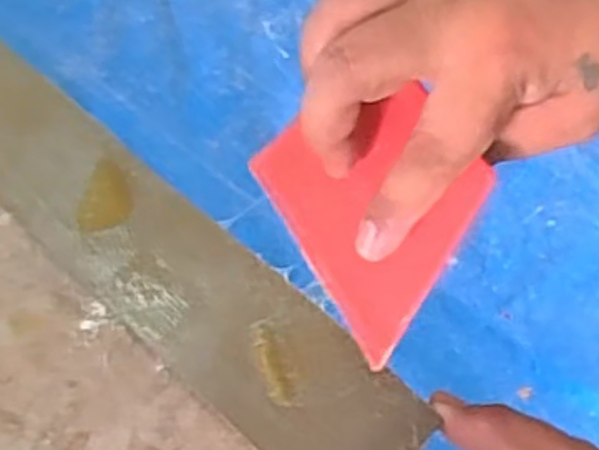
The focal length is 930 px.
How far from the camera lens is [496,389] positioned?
1.19 m

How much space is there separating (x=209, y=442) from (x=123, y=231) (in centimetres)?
10.6

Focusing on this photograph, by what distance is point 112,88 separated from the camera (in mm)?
1582

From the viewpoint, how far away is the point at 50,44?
1632 millimetres

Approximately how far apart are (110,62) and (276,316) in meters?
1.33

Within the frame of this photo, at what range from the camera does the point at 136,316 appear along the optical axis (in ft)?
1.24

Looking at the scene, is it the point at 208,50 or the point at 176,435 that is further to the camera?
the point at 208,50

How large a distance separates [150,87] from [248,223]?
0.32 metres

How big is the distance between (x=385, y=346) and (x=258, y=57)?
4.413 ft

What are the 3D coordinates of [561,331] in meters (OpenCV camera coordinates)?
(0.355, 0.144, 1.235)

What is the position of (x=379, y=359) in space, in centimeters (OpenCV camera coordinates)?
(2.9, 4.9, 33.4)

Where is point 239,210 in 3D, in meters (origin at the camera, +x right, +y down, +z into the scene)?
(-0.093, -0.023, 1.455)

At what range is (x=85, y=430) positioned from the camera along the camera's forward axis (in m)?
0.35

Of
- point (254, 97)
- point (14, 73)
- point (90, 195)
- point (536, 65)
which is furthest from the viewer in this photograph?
point (254, 97)

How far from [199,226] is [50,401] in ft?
0.32

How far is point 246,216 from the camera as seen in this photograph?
4.738 ft

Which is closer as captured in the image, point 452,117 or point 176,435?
point 452,117

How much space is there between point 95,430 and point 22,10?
4.834 ft

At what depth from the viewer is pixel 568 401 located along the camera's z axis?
1.17 meters

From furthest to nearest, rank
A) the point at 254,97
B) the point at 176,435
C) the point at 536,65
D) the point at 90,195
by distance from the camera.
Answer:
the point at 254,97
the point at 90,195
the point at 176,435
the point at 536,65

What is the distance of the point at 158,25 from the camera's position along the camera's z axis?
167.6 cm

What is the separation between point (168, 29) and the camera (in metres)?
1.68

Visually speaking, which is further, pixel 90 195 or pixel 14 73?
pixel 14 73
